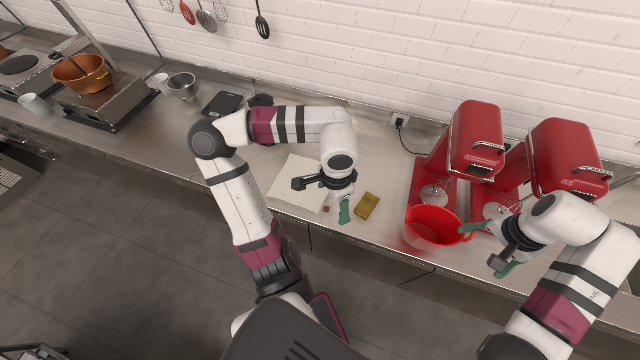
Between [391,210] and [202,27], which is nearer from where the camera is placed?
[391,210]

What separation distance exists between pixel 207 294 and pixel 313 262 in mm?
796

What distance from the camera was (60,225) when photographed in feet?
6.295

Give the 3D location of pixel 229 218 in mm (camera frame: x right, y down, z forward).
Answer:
(-176, 75, 441)

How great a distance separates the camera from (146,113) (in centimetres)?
132.6

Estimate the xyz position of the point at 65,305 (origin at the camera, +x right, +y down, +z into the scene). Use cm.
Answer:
(-180.9, 89.2, 161.2)

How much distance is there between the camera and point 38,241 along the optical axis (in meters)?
1.850

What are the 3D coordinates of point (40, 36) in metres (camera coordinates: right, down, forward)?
(-2.108, -1.082, 1.711)

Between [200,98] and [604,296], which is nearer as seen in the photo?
[604,296]

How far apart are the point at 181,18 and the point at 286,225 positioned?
1216 mm

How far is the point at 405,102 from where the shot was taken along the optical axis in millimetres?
1142

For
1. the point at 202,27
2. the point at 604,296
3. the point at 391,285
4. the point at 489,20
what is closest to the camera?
the point at 604,296

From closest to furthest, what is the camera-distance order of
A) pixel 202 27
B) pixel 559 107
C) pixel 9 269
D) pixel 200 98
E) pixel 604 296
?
1. pixel 604 296
2. pixel 559 107
3. pixel 202 27
4. pixel 200 98
5. pixel 9 269

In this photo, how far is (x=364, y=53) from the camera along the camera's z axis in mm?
1010

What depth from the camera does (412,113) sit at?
117.4 cm

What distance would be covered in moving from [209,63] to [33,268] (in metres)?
2.097

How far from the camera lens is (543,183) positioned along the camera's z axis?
2.208 feet

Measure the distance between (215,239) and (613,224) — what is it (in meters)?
2.031

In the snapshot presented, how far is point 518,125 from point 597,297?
0.991 metres

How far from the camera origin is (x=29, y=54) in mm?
1451

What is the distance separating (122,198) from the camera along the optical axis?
2047 millimetres

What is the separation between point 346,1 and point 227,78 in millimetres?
859

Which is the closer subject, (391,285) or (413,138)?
(413,138)
